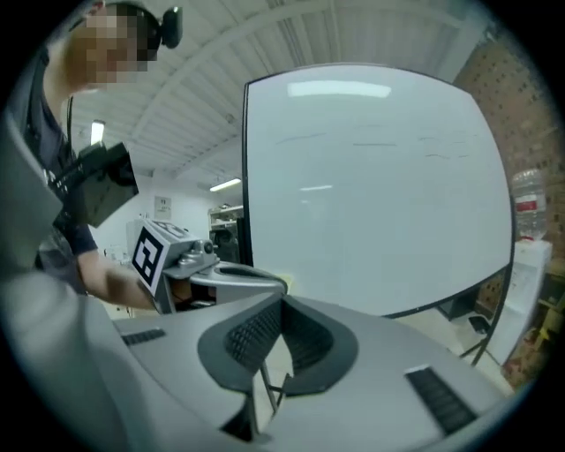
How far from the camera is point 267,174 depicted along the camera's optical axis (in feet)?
1.14

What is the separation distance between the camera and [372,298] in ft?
0.91

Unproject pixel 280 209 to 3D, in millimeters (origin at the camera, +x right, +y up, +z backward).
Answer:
(0, 35, -339)

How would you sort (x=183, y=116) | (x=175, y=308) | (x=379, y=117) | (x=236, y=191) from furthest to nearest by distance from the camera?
(x=236, y=191) > (x=183, y=116) > (x=379, y=117) > (x=175, y=308)

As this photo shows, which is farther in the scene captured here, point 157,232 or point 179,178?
point 179,178

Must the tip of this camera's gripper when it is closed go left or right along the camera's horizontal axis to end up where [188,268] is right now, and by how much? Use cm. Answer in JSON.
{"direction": "left", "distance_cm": 10.1}

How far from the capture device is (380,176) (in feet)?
0.89

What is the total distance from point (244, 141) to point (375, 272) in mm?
519

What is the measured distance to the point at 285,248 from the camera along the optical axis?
1.100 feet

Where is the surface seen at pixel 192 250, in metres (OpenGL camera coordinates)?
(-0.124, -0.038, -0.165)

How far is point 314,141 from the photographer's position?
12.36 inches

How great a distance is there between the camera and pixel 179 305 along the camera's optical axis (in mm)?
125

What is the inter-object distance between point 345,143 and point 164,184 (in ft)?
13.11

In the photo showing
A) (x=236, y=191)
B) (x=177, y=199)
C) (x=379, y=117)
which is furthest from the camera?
(x=236, y=191)

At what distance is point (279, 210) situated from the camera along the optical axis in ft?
1.11

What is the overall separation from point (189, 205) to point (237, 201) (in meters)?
1.37

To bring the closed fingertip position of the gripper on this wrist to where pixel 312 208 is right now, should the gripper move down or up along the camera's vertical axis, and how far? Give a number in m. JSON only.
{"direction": "up", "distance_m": 0.089}

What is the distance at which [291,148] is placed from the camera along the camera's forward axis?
0.33 meters

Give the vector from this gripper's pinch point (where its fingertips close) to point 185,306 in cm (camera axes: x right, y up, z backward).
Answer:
(-11.0, -5.0, -2.2)

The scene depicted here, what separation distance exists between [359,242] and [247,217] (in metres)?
0.30

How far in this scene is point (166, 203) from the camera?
9.012 ft

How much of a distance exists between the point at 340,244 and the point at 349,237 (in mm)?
27

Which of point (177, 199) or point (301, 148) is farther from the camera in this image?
point (177, 199)

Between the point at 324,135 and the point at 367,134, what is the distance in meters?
0.12

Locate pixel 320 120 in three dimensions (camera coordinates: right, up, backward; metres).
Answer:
(0.110, 0.287, -0.309)

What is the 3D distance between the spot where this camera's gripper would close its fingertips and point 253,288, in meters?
0.04

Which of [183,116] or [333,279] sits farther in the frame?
[183,116]
